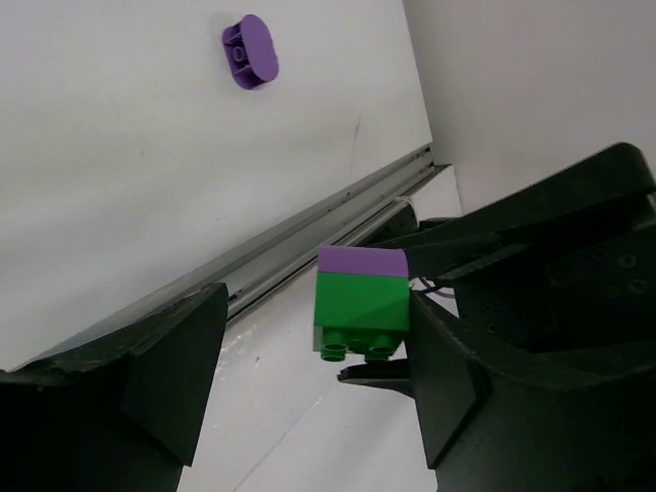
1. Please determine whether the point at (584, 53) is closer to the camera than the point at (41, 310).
No
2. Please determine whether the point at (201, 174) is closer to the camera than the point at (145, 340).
No
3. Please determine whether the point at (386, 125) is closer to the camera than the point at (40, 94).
No
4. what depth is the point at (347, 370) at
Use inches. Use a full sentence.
The depth of the point at (347, 370) is 6.2 inches.
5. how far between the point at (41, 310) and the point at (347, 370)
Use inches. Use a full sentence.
The estimated distance from the point at (347, 370) to the point at (41, 310) is 9.4 inches.
